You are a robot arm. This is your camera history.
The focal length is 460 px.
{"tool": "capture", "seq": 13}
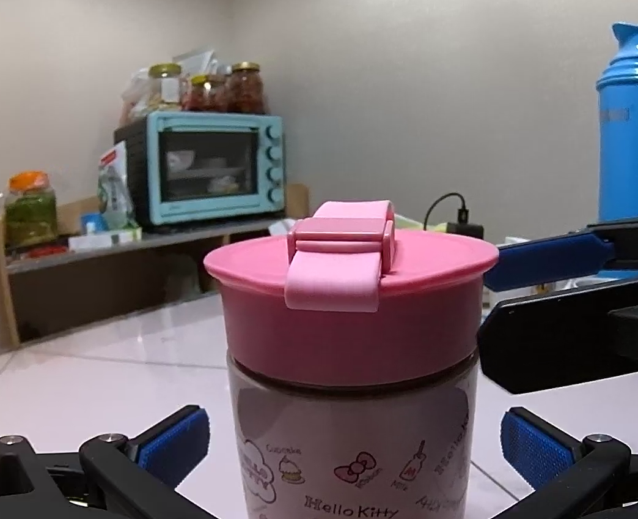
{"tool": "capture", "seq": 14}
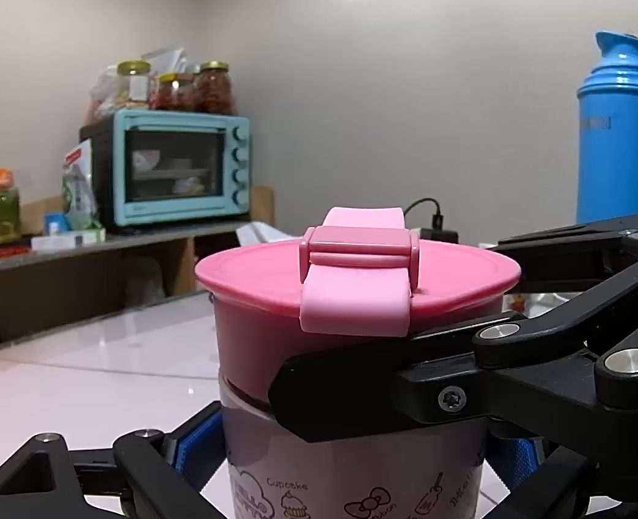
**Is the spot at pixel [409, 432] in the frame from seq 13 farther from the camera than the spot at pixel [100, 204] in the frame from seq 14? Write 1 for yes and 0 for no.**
0

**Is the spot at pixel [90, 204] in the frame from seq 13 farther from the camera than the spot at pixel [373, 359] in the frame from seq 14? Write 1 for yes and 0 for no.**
1

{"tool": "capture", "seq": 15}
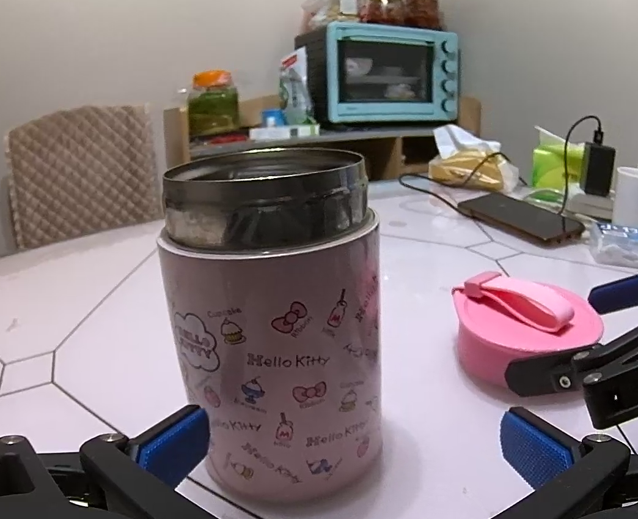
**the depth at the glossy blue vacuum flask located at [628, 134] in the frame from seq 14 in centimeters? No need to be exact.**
36 cm

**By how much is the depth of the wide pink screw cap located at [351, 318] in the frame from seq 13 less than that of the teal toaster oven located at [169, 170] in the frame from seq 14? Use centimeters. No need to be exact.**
105 cm

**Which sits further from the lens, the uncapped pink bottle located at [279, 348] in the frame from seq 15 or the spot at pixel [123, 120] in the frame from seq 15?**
the spot at pixel [123, 120] in the frame from seq 15

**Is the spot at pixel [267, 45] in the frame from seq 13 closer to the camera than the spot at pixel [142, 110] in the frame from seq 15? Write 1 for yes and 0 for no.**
0

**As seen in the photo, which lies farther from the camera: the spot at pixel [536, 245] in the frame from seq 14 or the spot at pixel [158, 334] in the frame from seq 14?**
the spot at pixel [158, 334] in the frame from seq 14

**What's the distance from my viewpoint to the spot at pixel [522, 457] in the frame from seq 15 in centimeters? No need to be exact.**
11 cm

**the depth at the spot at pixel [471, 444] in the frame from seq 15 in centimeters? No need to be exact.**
19 cm

